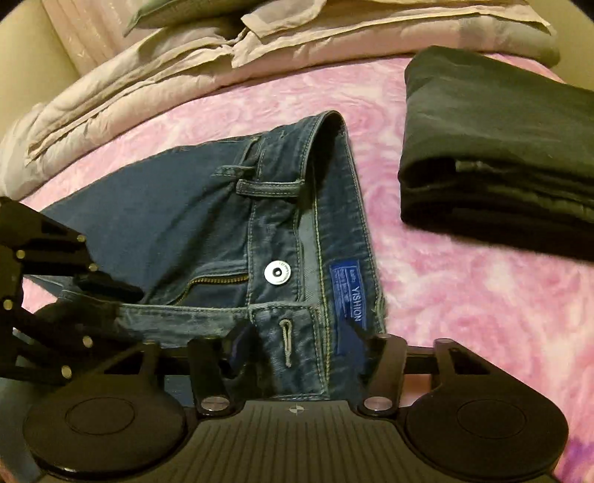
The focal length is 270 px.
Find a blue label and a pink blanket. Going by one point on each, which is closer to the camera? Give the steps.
Blue label: pixel (345, 272), depth ≈ 17.8 cm
Pink blanket: pixel (473, 299), depth ≈ 15.0 cm
Comparison: 15.0 < 17.8
Closer to the camera: pink blanket
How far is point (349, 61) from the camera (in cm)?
39.8
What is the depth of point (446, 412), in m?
0.047
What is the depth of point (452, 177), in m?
0.150
